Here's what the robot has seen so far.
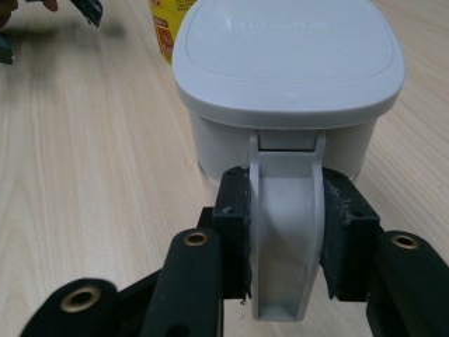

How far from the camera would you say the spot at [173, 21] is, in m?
0.28 meters

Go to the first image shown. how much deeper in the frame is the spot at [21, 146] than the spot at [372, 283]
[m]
0.18 meters

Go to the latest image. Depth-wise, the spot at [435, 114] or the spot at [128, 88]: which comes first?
The spot at [435, 114]

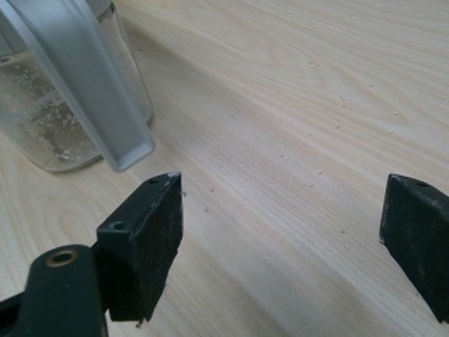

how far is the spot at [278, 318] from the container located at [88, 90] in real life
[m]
0.11 meters

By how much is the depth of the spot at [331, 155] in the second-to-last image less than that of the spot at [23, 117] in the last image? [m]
0.04 meters

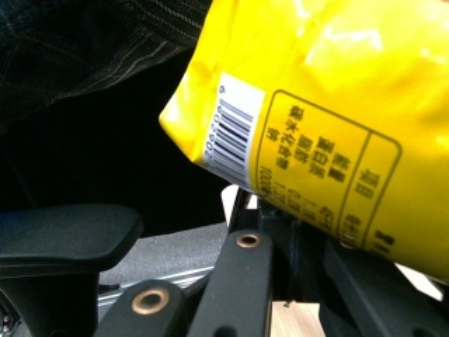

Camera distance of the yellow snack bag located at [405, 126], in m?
0.05 meters

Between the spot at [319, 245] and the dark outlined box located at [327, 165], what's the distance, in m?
0.03 meters

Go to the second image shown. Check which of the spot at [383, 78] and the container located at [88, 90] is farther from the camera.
The spot at [383, 78]

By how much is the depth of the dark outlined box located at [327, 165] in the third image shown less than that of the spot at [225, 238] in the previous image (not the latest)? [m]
0.08 meters

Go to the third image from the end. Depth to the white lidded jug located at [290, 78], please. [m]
0.09 meters

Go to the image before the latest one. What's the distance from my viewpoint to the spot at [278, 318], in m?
0.12 meters

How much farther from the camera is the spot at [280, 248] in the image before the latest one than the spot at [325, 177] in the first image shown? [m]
0.04 meters

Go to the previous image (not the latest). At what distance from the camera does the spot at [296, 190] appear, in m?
0.15 meters

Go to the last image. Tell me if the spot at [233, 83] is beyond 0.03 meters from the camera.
Yes

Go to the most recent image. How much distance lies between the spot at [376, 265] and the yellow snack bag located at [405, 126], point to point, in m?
0.03 meters

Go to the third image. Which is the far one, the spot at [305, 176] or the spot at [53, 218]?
The spot at [53, 218]

